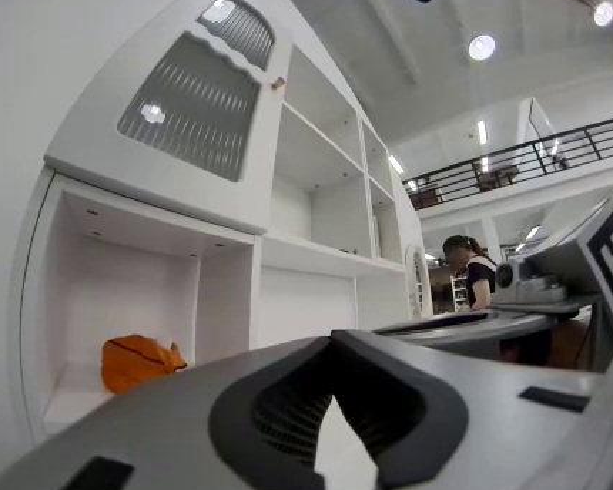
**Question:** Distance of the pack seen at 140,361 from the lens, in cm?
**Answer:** approximately 21.6 centimeters

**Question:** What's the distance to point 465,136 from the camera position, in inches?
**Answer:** approximately 139.6 inches

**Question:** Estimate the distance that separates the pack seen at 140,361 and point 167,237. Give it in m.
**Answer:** approximately 0.178 meters

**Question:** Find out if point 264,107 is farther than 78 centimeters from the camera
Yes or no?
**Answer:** no

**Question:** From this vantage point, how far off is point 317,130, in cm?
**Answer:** approximately 51.8 centimeters

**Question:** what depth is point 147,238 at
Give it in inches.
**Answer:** approximately 12.2 inches

